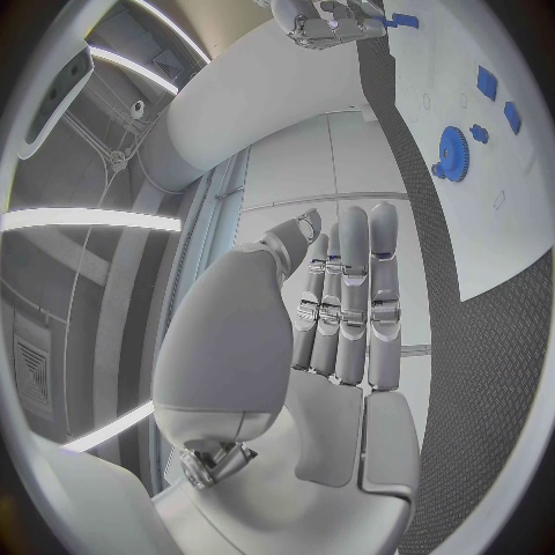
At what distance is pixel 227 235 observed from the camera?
63.03 inches

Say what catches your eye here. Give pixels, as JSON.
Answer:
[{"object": "gear", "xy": [453, 154]}]

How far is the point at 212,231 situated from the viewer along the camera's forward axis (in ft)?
5.70

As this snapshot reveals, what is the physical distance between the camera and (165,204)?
154.0cm

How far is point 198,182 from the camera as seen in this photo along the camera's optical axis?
165.3 centimetres

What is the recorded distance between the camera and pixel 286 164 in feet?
4.30

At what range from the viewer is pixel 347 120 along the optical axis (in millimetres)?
1165

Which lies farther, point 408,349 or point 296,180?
point 296,180

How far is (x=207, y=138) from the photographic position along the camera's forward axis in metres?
1.11

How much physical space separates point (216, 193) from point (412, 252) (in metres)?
2.18

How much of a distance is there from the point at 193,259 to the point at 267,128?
129.4 cm

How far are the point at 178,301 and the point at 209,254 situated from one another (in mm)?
549

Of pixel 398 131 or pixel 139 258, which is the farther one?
pixel 139 258

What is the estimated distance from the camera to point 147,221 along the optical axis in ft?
3.10

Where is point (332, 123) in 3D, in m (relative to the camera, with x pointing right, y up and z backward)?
(0.523, 1.247, -1.224)

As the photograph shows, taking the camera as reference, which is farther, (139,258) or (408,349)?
(139,258)

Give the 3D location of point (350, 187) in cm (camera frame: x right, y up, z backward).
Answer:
(53.7, 55.2, -104.4)

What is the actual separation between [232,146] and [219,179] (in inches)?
30.71
